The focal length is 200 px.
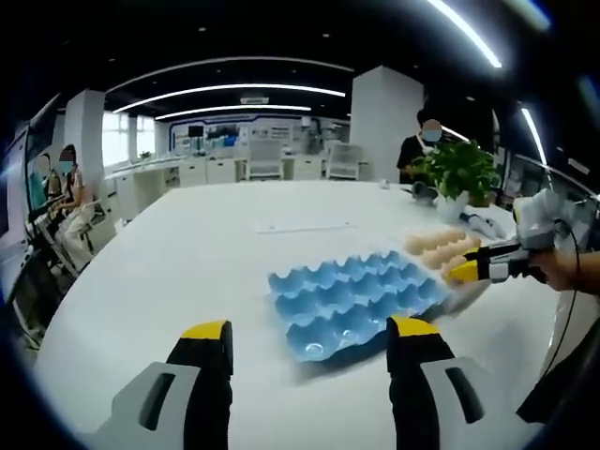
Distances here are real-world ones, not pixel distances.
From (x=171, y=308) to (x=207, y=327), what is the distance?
20.5 cm

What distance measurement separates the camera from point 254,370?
0.165 metres

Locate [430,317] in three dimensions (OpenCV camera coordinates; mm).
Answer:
(186, 132, 232)

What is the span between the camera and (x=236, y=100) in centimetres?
510.1

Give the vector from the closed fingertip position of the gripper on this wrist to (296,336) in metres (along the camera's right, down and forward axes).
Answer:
(-0.007, 0.063, 0.065)

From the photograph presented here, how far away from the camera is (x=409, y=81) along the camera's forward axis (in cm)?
250.3

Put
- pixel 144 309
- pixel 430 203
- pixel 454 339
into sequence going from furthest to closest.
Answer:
pixel 430 203
pixel 144 309
pixel 454 339

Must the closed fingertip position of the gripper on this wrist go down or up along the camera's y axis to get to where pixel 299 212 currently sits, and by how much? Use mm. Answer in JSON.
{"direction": "up", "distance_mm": 100}

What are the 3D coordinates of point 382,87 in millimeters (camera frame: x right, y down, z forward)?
(1263, -2303, 2475)

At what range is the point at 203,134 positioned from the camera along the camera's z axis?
482.3 cm

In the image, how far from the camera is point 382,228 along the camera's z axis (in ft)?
1.729

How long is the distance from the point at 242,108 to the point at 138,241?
256.18 inches

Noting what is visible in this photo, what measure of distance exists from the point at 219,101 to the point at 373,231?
21.748ft

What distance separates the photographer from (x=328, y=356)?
0.533 ft

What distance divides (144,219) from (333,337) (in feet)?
2.162

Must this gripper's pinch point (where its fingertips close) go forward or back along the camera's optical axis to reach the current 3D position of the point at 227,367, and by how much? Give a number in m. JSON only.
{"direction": "back", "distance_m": 0.055}

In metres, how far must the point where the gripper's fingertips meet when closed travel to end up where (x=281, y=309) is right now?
0.113

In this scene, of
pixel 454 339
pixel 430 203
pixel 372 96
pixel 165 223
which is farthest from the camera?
pixel 372 96

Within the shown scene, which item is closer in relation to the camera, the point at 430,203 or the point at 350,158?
the point at 430,203

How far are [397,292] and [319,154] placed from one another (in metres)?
3.390

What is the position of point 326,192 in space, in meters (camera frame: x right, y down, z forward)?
(0.091, -0.155, 0.847)

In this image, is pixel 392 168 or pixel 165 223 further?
pixel 392 168

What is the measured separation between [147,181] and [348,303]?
3416 mm

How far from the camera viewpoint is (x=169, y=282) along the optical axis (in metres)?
0.272

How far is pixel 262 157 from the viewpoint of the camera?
2.399 meters

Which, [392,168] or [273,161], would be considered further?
[392,168]

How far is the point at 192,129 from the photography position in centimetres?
432.6
